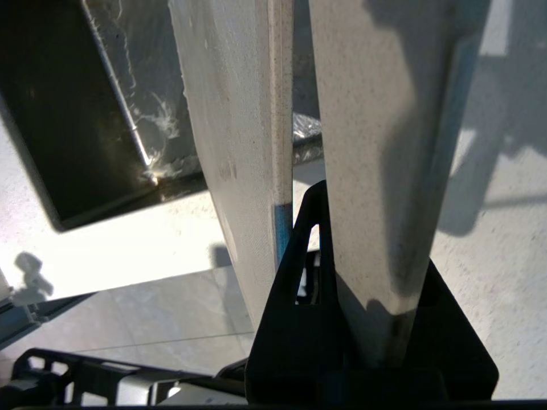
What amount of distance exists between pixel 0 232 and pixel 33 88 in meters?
0.235

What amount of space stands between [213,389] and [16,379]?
13.25 inches

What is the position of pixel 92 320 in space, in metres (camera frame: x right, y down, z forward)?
(-0.930, 0.594, 1.982)

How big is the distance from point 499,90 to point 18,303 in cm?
77.4

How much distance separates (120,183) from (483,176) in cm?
59.9

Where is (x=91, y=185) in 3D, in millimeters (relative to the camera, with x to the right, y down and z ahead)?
(-303, -32, 646)

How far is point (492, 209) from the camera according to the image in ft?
1.101

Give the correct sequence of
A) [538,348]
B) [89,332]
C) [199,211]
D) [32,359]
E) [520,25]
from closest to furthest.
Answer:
[520,25]
[538,348]
[199,211]
[32,359]
[89,332]

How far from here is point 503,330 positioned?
358 mm

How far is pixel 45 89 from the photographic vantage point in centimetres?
61.5

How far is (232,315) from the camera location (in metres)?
1.620

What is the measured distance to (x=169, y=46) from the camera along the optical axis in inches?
25.39

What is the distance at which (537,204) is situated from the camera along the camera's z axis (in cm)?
31.9

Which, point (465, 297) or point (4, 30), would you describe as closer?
point (465, 297)

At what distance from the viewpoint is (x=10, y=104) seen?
1.867 feet

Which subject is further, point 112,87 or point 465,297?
point 112,87

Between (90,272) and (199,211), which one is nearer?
(199,211)

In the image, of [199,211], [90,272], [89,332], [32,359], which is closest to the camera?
[199,211]

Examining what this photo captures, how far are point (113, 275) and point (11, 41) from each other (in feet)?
1.258

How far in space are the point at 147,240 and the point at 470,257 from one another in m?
0.397

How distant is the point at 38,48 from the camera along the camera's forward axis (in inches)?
24.40

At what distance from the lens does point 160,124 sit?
2.280 ft

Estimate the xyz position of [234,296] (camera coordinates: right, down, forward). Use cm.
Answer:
(-16.4, 39.0, 158.6)
